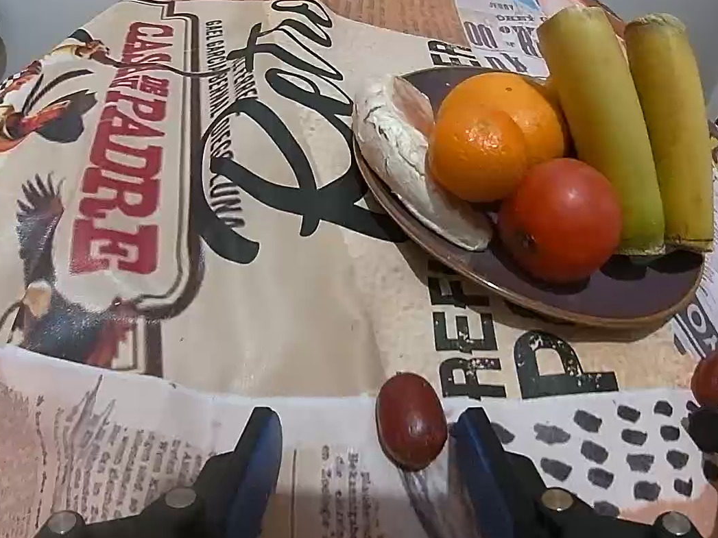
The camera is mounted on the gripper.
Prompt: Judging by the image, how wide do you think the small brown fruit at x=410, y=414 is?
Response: 2.0cm.

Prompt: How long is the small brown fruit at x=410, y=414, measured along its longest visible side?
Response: 2.9cm.

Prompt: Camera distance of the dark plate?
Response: 15.8cm.

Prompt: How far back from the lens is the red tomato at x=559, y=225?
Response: 13.5cm.

